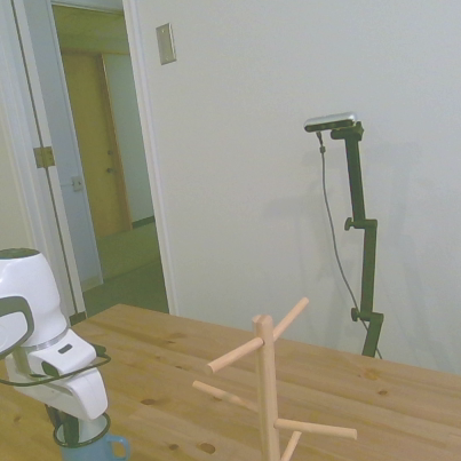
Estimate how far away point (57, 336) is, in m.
0.65
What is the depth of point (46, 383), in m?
0.68
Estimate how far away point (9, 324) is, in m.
0.57
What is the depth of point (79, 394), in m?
0.62
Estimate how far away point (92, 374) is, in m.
0.65
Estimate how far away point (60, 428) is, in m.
0.72
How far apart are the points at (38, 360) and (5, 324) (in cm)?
9.1
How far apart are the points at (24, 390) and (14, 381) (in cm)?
2.6
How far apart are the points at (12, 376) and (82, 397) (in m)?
0.18
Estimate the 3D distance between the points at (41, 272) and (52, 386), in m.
0.18
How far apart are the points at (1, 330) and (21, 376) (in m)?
0.19
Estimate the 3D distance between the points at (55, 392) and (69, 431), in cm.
8.9
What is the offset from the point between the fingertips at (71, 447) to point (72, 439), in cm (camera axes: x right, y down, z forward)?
0.6, -1.9, -1.5
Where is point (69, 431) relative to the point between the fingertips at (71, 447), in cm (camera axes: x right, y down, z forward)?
0.3, -3.7, -2.7
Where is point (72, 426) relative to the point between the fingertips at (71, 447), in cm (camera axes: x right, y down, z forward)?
0.8, -4.5, -2.3
